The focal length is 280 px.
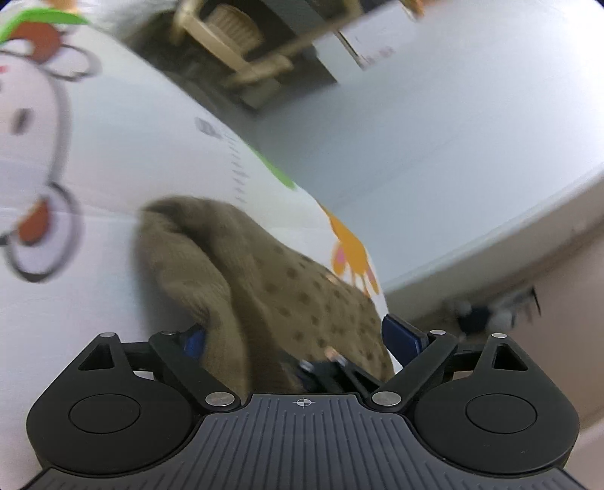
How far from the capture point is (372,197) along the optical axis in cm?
100.9

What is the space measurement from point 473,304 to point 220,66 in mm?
1375

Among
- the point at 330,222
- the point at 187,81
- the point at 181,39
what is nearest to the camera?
the point at 330,222

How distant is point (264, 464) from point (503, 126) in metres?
1.114

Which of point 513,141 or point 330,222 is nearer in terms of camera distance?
point 330,222

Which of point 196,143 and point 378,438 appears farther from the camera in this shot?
point 196,143

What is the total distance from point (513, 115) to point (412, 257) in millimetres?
666

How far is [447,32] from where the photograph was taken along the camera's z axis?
1036 mm

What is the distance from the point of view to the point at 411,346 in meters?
0.112

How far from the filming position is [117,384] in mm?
61

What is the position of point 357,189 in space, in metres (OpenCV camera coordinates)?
(0.213, -0.261, 1.066)

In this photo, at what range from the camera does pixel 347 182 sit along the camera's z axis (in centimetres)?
111.0

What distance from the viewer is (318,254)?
0.409 metres

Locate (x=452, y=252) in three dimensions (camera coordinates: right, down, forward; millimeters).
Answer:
(446, -14, 768)

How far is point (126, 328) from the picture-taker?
0.503 ft

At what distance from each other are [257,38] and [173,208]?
37.00 inches

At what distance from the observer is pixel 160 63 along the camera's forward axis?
944 mm

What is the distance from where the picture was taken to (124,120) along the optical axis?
200mm

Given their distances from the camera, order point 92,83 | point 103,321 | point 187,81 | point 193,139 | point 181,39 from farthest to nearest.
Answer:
1. point 187,81
2. point 181,39
3. point 193,139
4. point 92,83
5. point 103,321

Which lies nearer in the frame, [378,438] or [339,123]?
[378,438]

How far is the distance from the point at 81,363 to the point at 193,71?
1.411m

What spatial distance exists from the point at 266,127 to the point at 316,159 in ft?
1.950

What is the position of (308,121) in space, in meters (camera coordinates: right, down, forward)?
(0.034, -0.728, 1.421)
